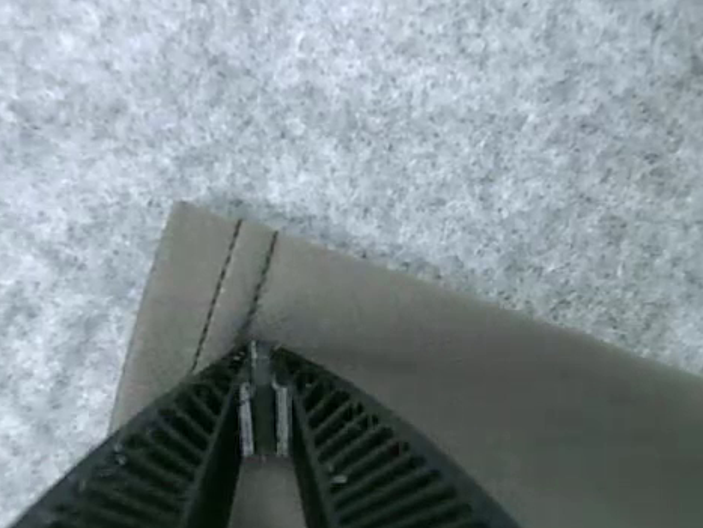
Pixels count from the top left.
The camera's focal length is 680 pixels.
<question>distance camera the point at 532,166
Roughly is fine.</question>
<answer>Roughly 13cm.</answer>
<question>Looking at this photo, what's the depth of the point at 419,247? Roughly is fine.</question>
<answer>Estimated at 13cm.</answer>
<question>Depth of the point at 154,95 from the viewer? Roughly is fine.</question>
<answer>Depth: 12cm.</answer>
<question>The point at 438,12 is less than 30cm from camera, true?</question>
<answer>yes</answer>
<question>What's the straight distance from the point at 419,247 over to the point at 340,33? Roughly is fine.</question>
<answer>Somewhere around 4cm.</answer>
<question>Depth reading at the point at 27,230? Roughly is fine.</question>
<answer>Around 12cm.</answer>
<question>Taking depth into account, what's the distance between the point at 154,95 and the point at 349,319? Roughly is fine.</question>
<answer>Roughly 5cm in a straight line.</answer>
